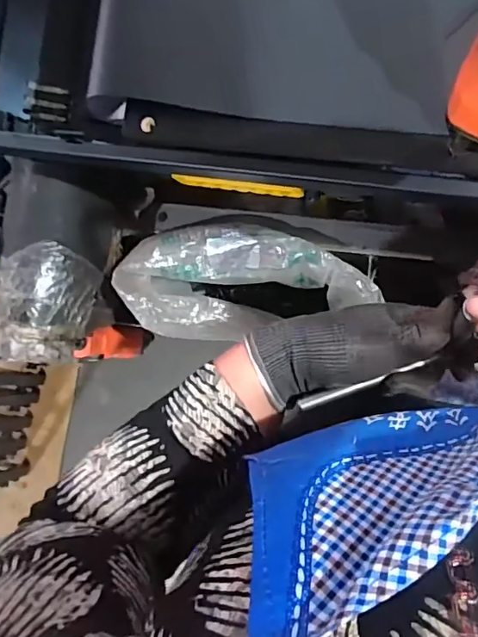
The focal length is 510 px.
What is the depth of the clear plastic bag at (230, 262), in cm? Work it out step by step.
Edges: (112, 287), (365, 274)
Actual size ~ 29.3 cm
Size in the image = sqrt((365 - 112)**2 + (287 - 274)**2) = 253 px
Distance from the camera = focal length * actual size / size in the image = 510 * 29.3 / 253 = 59.1 cm
